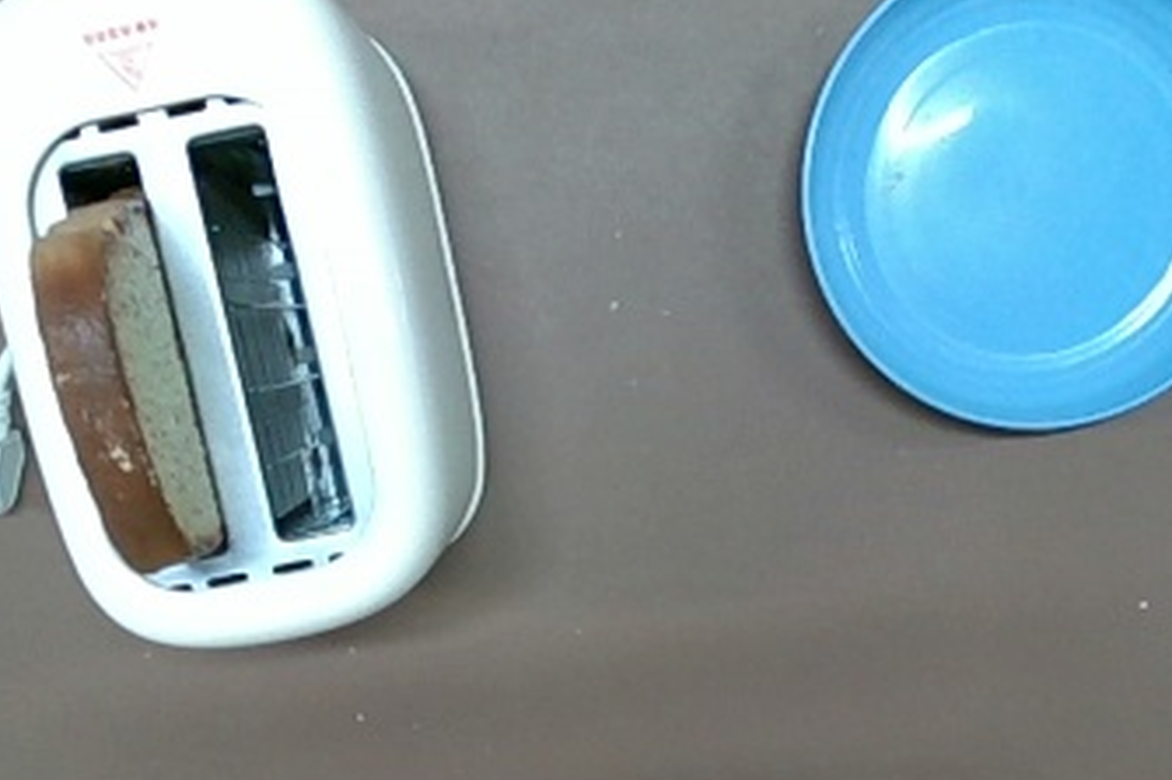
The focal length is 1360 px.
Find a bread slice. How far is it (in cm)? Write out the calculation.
Location: (99, 271)
Opposite edges: (81, 211), (167, 568)
Size in pixels = √((167 - 81)² + (568 - 211)²) = 367 px
Physical size ≈ 10.3 cm
Distance = focal length · physical size / size in pixels = 1360 · 10.3 / 367 = 38.2 cm
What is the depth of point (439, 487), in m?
0.449
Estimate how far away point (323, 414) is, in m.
0.453
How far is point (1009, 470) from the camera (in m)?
0.592
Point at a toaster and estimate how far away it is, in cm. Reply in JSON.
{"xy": [190, 78], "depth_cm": 41.3}
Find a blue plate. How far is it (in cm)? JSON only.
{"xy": [1047, 169], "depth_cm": 56.5}
